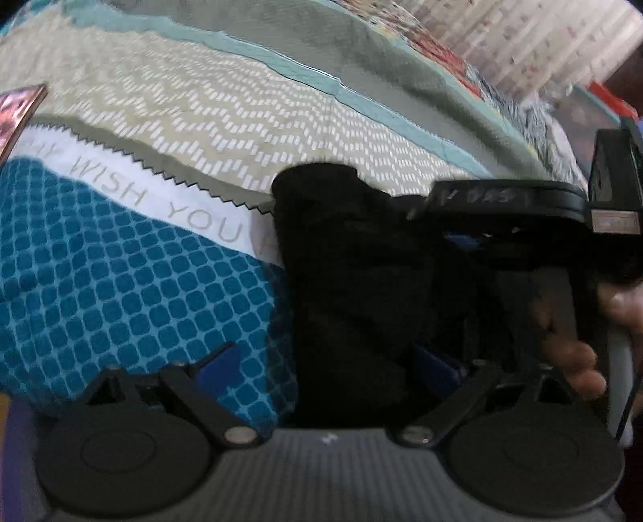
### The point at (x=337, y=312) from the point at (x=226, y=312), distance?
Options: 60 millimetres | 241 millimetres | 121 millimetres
60 millimetres

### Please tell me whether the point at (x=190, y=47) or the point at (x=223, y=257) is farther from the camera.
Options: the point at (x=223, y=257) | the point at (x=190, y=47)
the point at (x=190, y=47)

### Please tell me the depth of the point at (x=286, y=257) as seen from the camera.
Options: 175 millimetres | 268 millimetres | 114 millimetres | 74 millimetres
175 millimetres

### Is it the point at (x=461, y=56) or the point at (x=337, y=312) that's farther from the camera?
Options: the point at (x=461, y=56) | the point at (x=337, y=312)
the point at (x=461, y=56)

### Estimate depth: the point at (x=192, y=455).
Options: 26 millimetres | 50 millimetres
50 millimetres

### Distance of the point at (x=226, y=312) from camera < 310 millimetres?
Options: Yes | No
Yes

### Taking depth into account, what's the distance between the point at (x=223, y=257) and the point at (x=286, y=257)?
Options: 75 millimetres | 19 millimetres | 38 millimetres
38 millimetres

